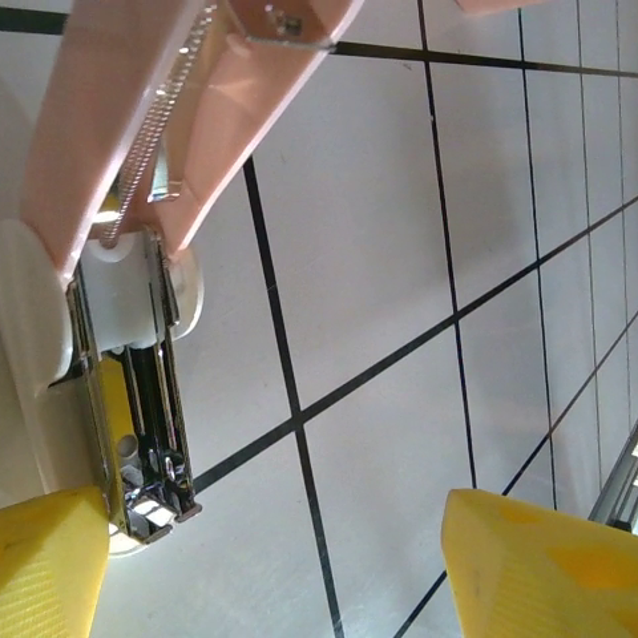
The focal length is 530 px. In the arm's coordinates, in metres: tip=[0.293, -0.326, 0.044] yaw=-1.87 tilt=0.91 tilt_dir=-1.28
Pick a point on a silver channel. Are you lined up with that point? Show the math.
Silver channel: at (144, 400)
Where the gripper would land if lowered straight down: (164, 474)
Gap right in the image ≈ -0.018 m
Gap up in the image ≈ 0.021 m
Image right, in the arm's axes = (cos(yaw), sin(yaw)) = (cos(-1.87), sin(-1.87)) = (-0.295, -0.956)
Image up, in the arm's axes = (-sin(yaw), cos(yaw)) = (0.956, -0.295)
Move = gap right × image right + gap up × image up = -0.018 × (-0.295, -0.956) + 0.021 × (0.956, -0.295) = (0.025, 0.011) m
Goal = tip + move = (0.293, -0.326) + (0.025, 0.011) = (0.318, -0.315) m
Distance to move = √(0.025² + 0.011²) = 0.027 m
Lined up (within 0.02 m)? 0.027 ≥ 0.02, so no
